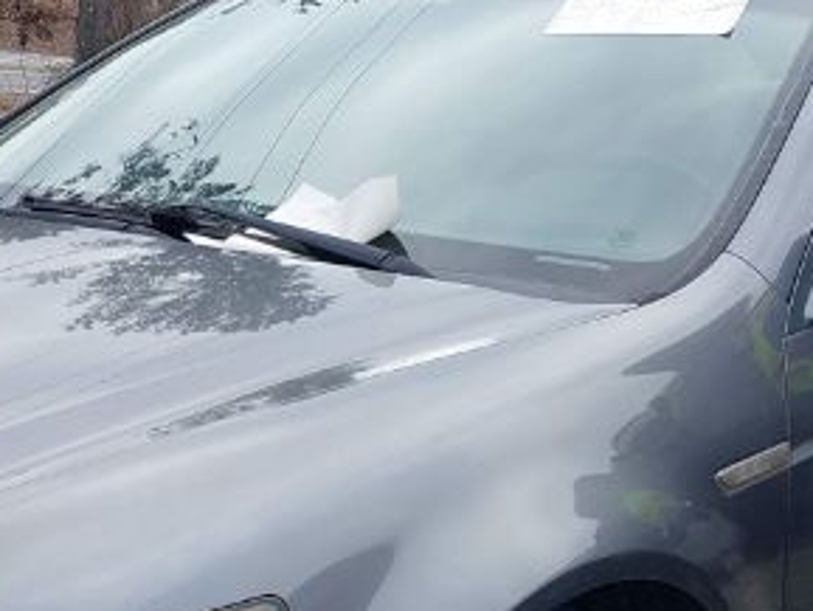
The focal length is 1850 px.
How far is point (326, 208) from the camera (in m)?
2.809
